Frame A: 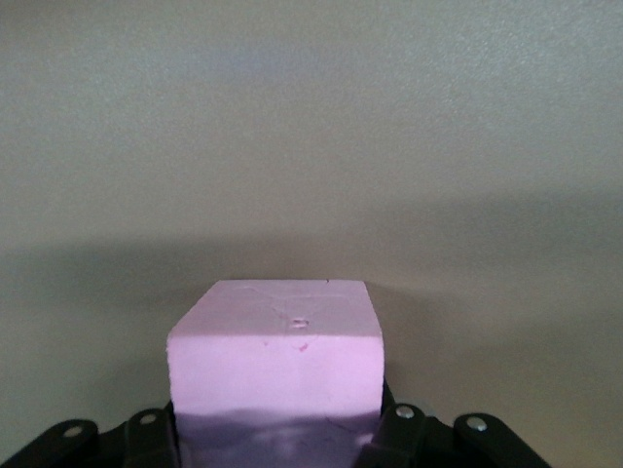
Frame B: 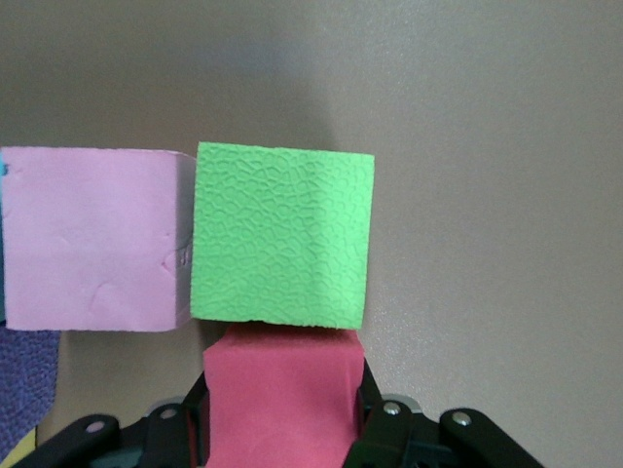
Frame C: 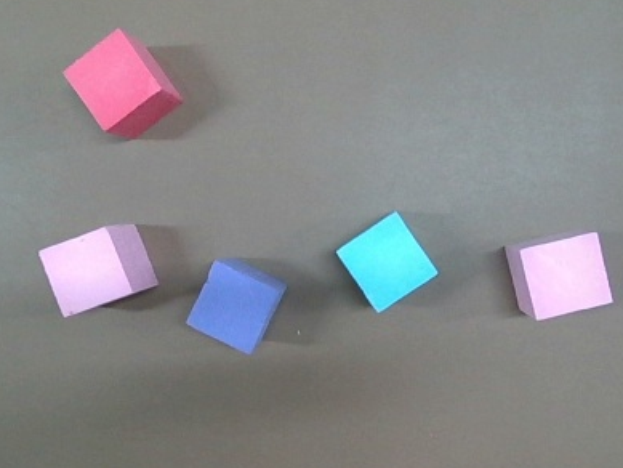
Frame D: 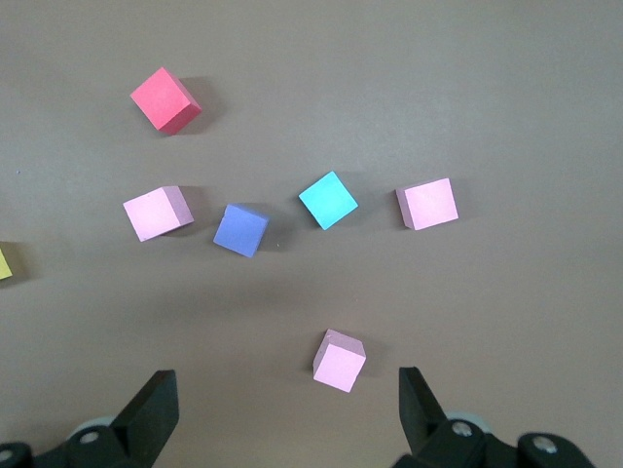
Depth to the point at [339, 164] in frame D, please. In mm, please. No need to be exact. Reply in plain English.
571 millimeters.
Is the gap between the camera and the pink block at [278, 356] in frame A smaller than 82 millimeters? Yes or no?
No
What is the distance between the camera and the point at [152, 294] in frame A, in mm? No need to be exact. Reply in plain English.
173 millimeters, roughly.
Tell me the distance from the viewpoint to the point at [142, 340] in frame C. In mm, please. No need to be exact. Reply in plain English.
Somewhere near 580 millimeters.
